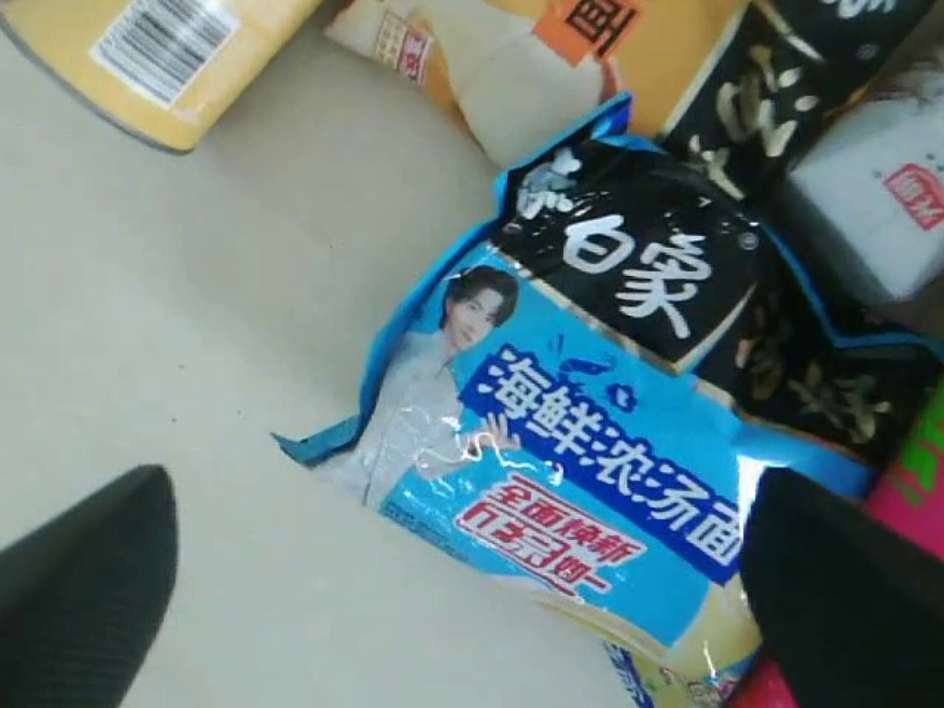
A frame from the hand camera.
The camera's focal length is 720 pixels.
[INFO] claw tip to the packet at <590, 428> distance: 0.074 metres
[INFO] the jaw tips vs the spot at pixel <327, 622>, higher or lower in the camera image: higher
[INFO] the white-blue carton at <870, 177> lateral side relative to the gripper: right
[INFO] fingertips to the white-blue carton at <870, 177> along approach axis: 0.092 metres
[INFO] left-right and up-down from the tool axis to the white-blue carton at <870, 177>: right: 0.108 metres / up: 0.040 metres
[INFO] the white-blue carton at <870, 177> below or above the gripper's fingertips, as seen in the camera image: above
